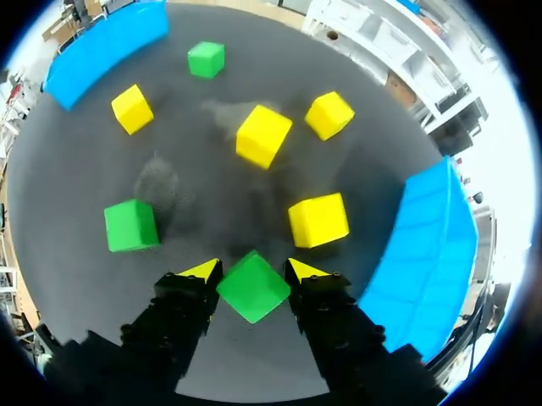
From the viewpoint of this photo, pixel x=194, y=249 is 12.1 centimetres away.
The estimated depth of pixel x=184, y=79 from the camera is 15.2 centimetres.
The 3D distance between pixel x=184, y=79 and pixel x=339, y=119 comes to 16.4 centimetres.
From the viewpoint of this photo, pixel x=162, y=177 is 12.9 centimetres away.
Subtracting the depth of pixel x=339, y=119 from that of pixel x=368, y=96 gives 5.4 centimetres.
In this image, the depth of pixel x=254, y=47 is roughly 17.8 centimetres.
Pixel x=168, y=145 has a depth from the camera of 13.5 centimetres.
